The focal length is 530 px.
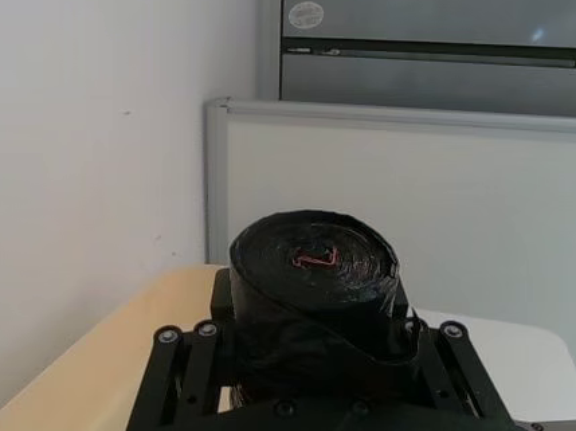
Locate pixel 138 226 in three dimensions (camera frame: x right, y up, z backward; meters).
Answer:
(-0.191, -0.014, -0.684)

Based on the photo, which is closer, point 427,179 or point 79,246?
point 79,246

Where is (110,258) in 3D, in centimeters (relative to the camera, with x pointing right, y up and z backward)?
(-20.9, -5.1, -62.5)

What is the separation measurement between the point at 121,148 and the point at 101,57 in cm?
10.8

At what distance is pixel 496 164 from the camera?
0.806 meters

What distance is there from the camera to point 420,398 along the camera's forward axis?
14.4 cm

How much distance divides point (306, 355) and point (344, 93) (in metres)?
1.159

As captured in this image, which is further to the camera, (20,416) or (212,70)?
(212,70)

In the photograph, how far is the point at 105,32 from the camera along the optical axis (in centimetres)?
55.5

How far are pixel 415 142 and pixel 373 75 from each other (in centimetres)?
45.7

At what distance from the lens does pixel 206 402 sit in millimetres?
140

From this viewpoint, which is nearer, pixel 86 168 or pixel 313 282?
pixel 313 282

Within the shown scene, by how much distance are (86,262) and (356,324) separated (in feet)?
1.624

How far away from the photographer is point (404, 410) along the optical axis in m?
0.130

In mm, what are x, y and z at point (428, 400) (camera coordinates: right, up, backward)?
(39, -51, -142)

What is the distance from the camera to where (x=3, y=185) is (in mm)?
439

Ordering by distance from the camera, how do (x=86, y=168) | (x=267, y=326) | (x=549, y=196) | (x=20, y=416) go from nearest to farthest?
(x=267, y=326) < (x=20, y=416) < (x=86, y=168) < (x=549, y=196)

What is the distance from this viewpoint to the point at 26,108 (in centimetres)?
45.3

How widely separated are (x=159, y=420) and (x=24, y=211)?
39.2 cm

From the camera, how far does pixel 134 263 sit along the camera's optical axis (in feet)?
2.262

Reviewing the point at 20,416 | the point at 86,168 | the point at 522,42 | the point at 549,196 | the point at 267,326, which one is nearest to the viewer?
the point at 267,326

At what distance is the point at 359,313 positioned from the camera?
138 mm
